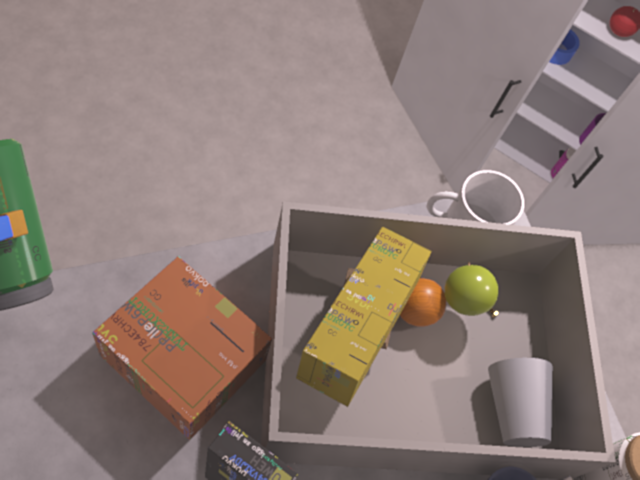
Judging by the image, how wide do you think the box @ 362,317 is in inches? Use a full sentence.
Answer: Width-wise, the box @ 362,317 comes in at 2.8 inches.
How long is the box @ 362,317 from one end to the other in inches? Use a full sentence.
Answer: The object referred to as the box @ 362,317 is roughly 8.6 inches long.
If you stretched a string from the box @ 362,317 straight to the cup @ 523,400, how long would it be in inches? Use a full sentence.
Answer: The direct distance between the box @ 362,317 and the cup @ 523,400 works out to 9.5 inches.
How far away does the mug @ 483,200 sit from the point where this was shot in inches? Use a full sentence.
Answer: By my estimate, the mug @ 483,200 is 43.9 inches from the camera.
